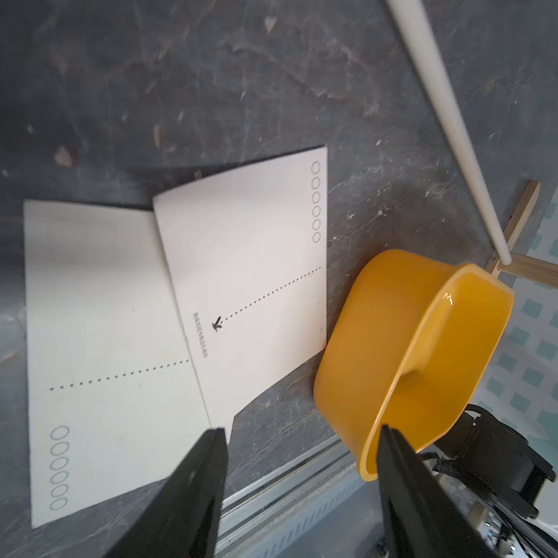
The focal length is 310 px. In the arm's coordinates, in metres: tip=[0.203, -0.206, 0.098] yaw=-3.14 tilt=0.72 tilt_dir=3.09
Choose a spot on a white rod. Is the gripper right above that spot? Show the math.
White rod: at (422, 41)
Where the gripper would land: (182, 314)
Error right in the picture ≈ 0.149 m
Error up in the picture ≈ 0.111 m
Picture right, in the arm's axes = (cos(yaw), sin(yaw)) = (cos(-3.14), sin(-3.14)) = (-1.000, -0.002)
Picture up, in the arm's axes = (-sin(yaw), cos(yaw)) = (0.002, -1.000)
Move = error right × picture right + error up × picture up = 0.149 × (-1.000, -0.002) + 0.111 × (0.002, -1.000) = (-0.149, -0.111) m
New position = tip + move = (0.203, -0.206) + (-0.149, -0.111) = (0.054, -0.317) m
Length of the move = √((-0.149)² + (-0.111)²) = 0.186 m
Lined up (within 0.02 m)? 0.186 ≥ 0.02, so no
